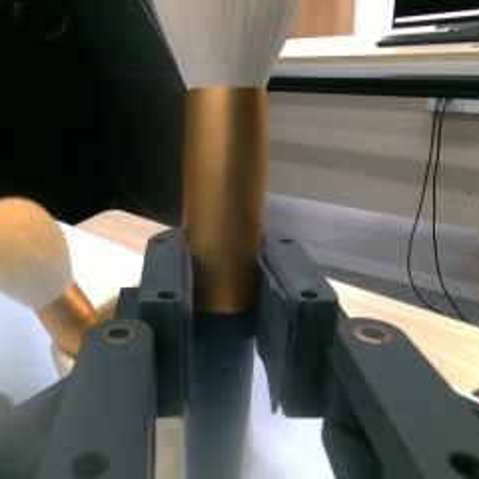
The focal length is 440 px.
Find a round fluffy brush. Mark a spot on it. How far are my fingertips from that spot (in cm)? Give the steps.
Where the fingertips would meet: pixel (215, 264), depth: about 11.2 cm
Round fluffy brush: pixel (18, 244), depth: about 19.4 cm
Forward = object depth - fingertip depth = 19.4 - 11.2 = 8.2 cm
Right of the fingertips: about -8.1 cm
Down from the fingertips: about -0.4 cm
Total distance = sqrt(forward^2 + right^2 + down^2) = sqrt(8.2^2 + (-8.1)^2 + (-0.4)^2) = 11.5 cm
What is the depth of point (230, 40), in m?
0.071
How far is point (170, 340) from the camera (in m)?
0.068
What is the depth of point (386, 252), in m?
1.474
